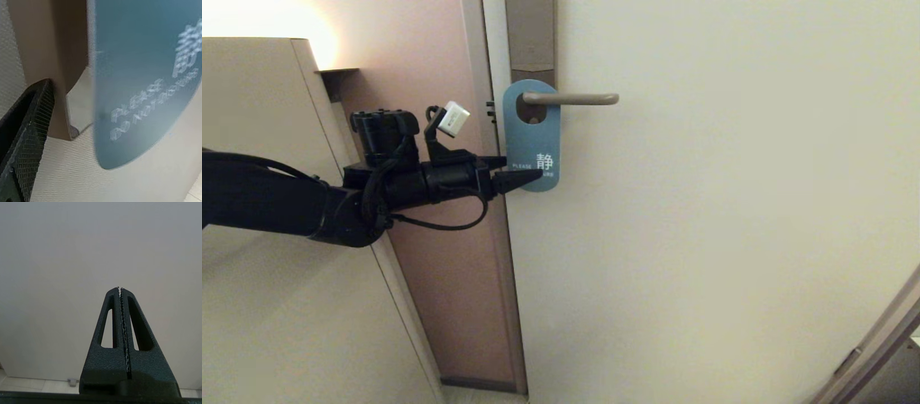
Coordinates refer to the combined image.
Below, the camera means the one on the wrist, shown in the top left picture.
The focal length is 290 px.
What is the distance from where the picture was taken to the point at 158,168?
536mm

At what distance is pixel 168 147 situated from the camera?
0.537 meters

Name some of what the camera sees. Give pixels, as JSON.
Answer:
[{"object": "sign", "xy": [150, 25]}]

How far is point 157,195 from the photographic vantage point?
1.996 feet

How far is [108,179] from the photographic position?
1.195 feet

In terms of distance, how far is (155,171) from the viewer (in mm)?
527

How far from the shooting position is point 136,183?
462 mm
